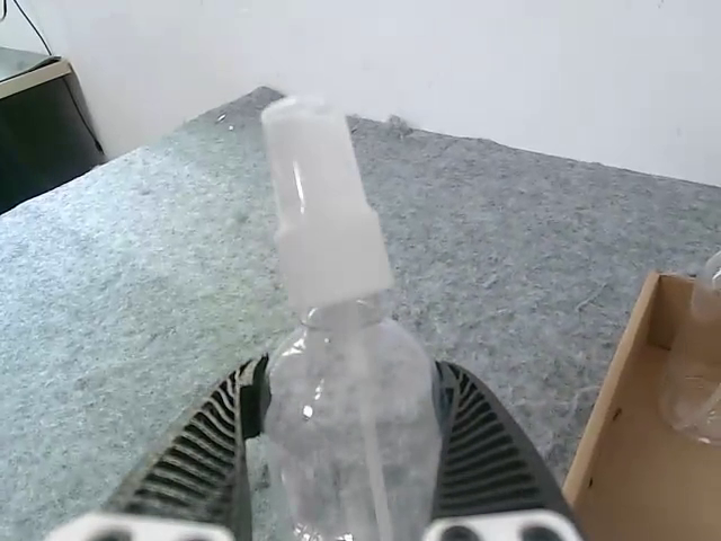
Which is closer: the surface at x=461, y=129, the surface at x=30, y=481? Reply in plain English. The surface at x=30, y=481 sits closer.
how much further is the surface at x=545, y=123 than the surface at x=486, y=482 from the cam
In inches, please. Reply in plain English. Approximately 15.3 inches.
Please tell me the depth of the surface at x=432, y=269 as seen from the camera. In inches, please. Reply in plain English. 15.4 inches or so.
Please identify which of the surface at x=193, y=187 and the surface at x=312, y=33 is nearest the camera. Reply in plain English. The surface at x=193, y=187 is closest.
